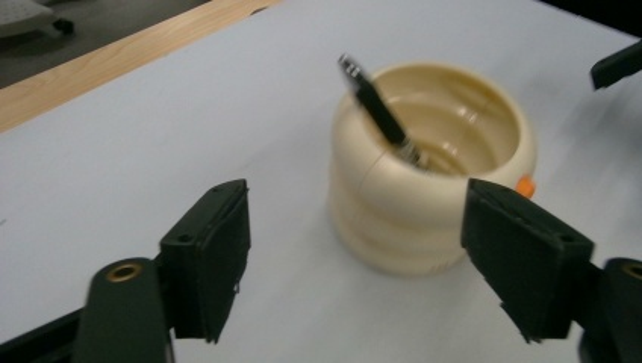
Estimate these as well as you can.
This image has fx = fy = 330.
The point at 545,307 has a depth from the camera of 6.9 cm.
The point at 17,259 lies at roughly 21.8 cm from the camera.
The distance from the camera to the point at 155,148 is 27.3 cm.
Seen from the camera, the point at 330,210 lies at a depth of 21.9 cm.
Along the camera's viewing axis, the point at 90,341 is 5.1 cm out.
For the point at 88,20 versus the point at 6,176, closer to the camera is the point at 6,176.
